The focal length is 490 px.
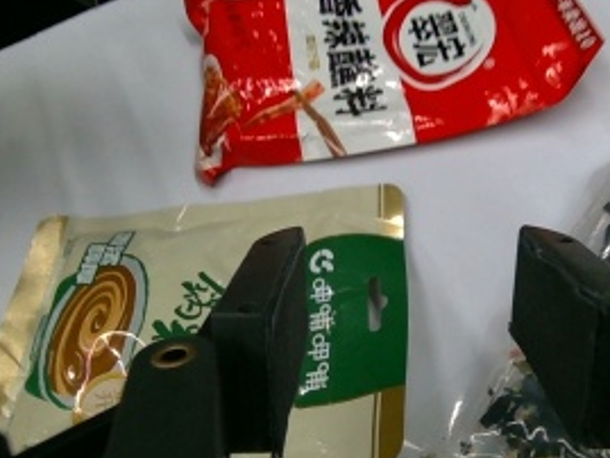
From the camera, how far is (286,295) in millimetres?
81

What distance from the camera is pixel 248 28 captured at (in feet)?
0.97

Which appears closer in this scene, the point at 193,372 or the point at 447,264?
the point at 193,372

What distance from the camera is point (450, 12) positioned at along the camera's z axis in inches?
11.02

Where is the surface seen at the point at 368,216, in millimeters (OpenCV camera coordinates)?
(30, -6, 226)

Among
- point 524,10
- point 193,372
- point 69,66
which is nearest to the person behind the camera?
point 193,372

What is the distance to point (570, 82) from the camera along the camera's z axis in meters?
0.22

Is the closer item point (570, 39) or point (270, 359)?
point (270, 359)

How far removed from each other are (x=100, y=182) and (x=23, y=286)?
0.07 meters

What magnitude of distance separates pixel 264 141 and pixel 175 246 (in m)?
0.07

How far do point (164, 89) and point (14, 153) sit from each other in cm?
9.5

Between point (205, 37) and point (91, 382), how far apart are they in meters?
0.20

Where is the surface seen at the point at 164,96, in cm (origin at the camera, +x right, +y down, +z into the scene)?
(-8.3, -8.0, 31.1)

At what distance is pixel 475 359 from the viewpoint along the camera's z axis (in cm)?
18.6

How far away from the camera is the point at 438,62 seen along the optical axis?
0.27 metres

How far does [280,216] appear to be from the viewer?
0.24m

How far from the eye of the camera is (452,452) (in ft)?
0.52

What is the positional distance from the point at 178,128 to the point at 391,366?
19.0 centimetres

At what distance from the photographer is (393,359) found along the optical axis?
0.18 m

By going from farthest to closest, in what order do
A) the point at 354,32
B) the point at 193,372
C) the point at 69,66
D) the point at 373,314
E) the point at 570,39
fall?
the point at 69,66 > the point at 354,32 > the point at 570,39 > the point at 373,314 > the point at 193,372

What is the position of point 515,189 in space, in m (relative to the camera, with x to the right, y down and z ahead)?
(0.098, -0.019, 0.219)

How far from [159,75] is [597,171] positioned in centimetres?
25.9

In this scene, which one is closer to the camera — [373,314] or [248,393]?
[248,393]
